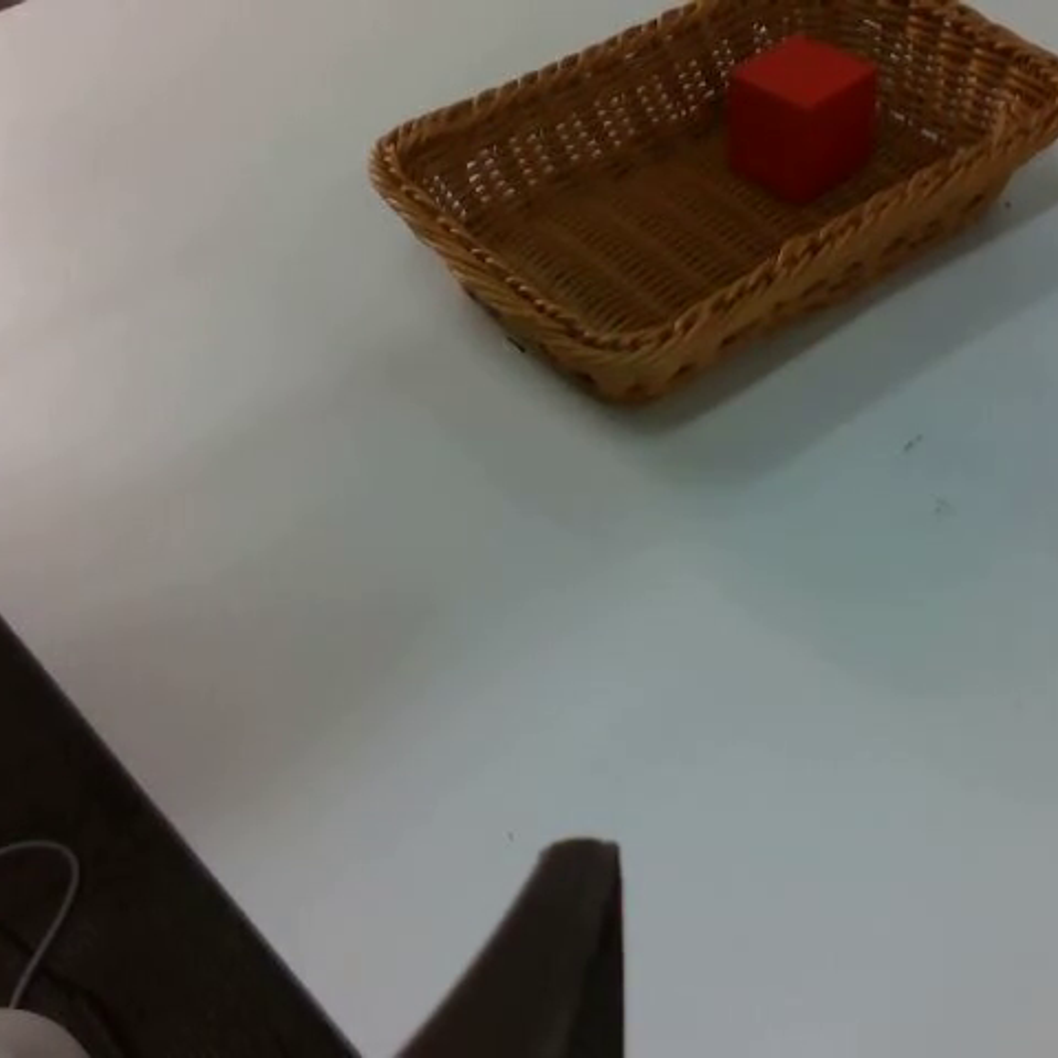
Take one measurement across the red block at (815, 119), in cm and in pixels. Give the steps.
True size ≈ 6.7 cm
Edge pixels: (728, 119), (873, 119)
Size in the image = 873 - 728 = 145 px
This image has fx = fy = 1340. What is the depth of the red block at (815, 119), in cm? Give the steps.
Distance from the camera = focal length * true size / size in the image = 1340 * 6.7 / 145 = 61.9 cm
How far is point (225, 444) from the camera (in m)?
0.557
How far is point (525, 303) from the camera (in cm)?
52.3
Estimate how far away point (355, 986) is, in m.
0.399
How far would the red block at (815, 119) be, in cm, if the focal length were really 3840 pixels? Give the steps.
Distance from the camera = focal length * true size / size in the image = 3840 * 6.7 / 145 = 177.4 cm
